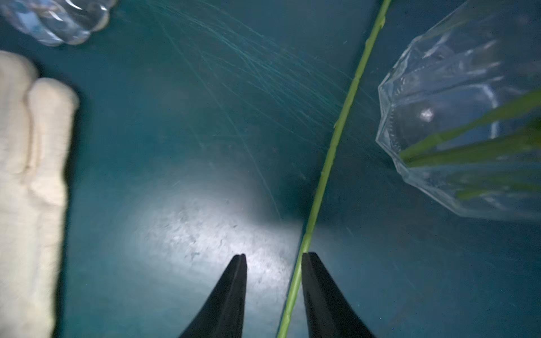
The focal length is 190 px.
depth of the spot at (450, 227)
A: 7.4 centimeters
B: 14.1 centimeters
Answer: B: 14.1 centimeters
So how far away from us is the spot at (254, 60) in this picture?
A: 14.4 centimeters
B: 61.3 centimeters
C: 29.7 centimeters
Answer: A: 14.4 centimeters
Can you tell how far the spot at (122, 218) is from the camera?
A: 9.9 centimeters
B: 14.8 centimeters
C: 6.6 centimeters
Answer: B: 14.8 centimeters
What depth would a depth sensor at the camera report for the spot at (229, 35)?
A: 7.1 centimeters
B: 3.5 centimeters
C: 14.4 centimeters
Answer: C: 14.4 centimeters
